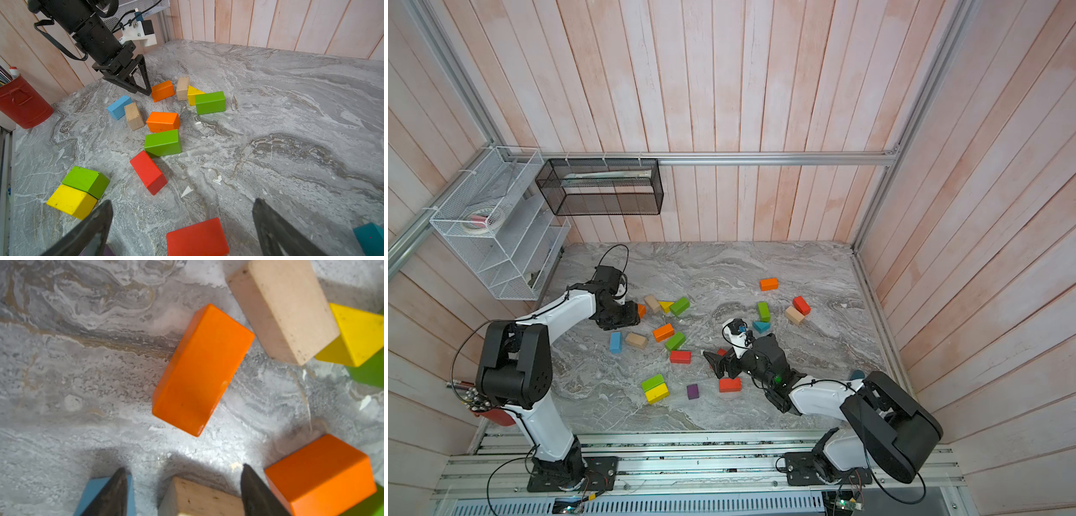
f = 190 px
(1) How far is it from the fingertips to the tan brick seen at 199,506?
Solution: Around 3.7 cm to the tan brick seen at 199,506.
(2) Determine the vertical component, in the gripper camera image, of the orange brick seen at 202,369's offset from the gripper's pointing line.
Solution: About 4.5 cm up.
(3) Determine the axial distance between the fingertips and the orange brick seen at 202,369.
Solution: Around 2.0 cm forward.
